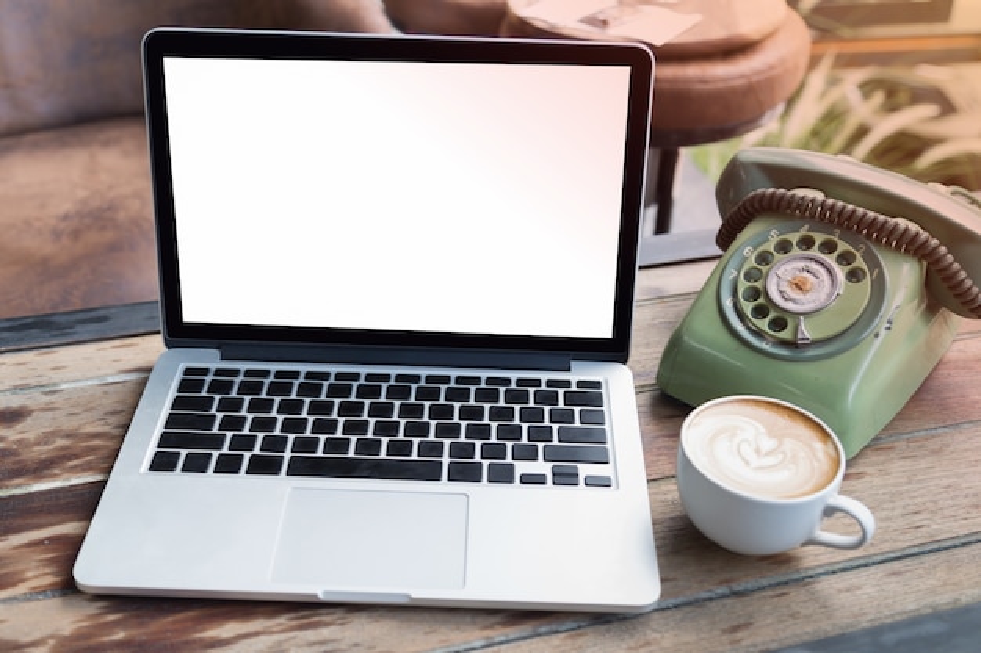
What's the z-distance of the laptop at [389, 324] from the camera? approx. 96.8 centimeters
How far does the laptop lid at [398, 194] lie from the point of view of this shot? approx. 94.1 centimeters
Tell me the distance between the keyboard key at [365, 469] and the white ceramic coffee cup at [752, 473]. approx. 23.0 centimeters
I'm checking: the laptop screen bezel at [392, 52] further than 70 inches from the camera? no
